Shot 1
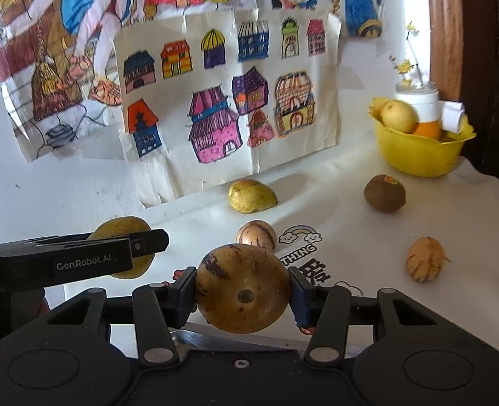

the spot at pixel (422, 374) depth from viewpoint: 4.4 centimetres
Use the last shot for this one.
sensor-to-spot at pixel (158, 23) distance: 28.2 centimetres
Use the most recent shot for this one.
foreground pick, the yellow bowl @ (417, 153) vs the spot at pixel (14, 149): The spot at pixel (14, 149)
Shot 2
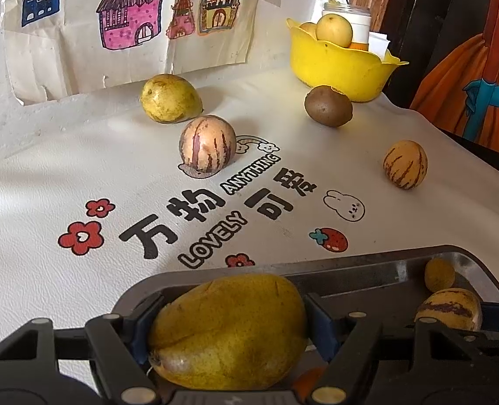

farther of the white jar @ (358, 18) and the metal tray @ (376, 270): The white jar
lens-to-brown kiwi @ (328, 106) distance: 39.1 centimetres
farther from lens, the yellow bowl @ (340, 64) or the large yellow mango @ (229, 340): The yellow bowl
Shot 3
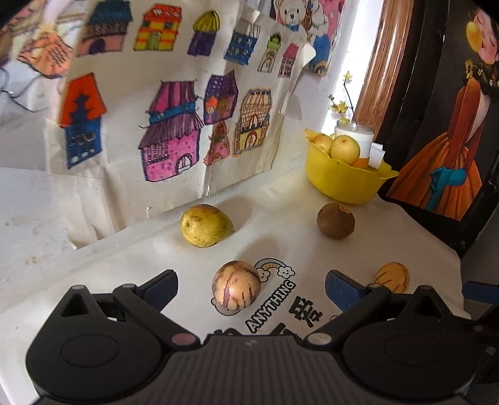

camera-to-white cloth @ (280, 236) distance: 33.7 centimetres
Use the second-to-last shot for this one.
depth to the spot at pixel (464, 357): 6.6 centimetres
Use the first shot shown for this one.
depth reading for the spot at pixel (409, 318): 7.3 centimetres
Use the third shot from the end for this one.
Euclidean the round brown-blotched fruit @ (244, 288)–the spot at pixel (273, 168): 40.0 centimetres
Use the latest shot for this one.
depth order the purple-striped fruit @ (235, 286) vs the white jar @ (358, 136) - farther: The white jar
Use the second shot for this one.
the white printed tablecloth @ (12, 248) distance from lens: 17.0 centimetres
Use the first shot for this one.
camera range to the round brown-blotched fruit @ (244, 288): 11.2 centimetres
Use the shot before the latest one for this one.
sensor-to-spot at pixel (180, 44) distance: 34.7 centimetres
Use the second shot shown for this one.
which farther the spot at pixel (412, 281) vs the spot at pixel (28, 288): The spot at pixel (412, 281)
